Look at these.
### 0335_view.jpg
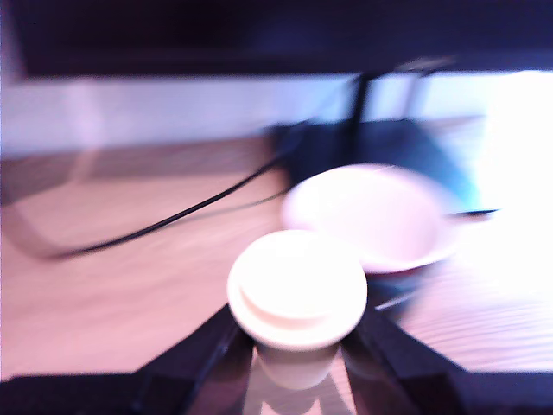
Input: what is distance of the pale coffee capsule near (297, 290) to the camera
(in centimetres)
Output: 8.7
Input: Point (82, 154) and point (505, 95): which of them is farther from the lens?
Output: point (505, 95)
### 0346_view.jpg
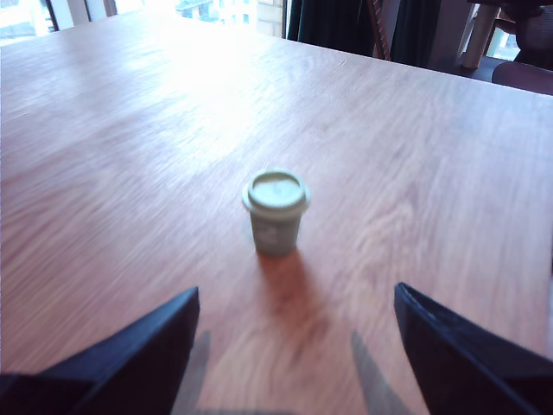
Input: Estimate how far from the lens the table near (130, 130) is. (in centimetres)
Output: 33.8
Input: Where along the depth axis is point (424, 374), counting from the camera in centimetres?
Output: 10.9
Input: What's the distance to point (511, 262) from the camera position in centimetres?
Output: 22.8
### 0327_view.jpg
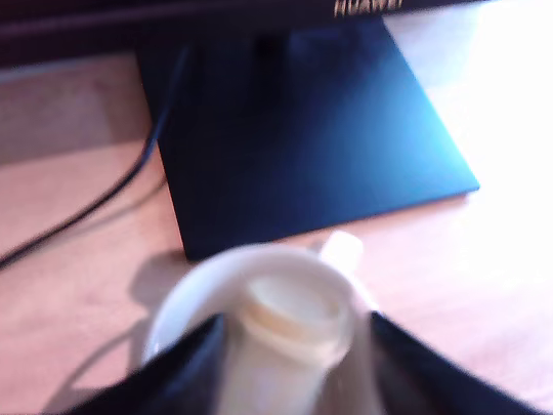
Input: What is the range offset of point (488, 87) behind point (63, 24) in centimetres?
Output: 18.5
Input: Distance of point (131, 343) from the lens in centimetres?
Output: 22.8
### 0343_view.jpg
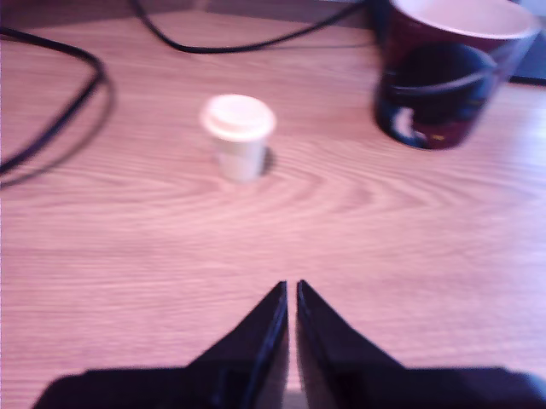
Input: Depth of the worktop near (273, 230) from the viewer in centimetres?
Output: 20.6
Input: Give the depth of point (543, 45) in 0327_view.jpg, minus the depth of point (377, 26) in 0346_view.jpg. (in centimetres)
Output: -76.7
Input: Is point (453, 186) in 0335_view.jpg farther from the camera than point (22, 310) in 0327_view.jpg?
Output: yes
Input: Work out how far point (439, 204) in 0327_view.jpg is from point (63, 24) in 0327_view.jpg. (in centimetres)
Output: 22.3
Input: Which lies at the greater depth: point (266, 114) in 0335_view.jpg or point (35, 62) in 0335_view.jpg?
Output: point (266, 114) in 0335_view.jpg
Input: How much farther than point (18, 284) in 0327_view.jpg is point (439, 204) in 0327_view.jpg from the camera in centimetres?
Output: 5.0
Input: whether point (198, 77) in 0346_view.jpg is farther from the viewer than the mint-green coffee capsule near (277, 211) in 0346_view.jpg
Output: yes
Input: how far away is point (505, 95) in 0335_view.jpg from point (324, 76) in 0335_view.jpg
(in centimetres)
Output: 40.7
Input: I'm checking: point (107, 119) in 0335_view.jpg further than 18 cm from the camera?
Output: yes
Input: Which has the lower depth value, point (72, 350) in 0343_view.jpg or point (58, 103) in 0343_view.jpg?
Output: point (72, 350) in 0343_view.jpg
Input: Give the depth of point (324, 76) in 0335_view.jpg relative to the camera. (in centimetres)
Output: 29.5
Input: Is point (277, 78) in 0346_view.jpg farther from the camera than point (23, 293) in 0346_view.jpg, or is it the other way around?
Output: point (277, 78) in 0346_view.jpg
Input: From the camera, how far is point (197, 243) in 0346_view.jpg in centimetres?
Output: 23.4
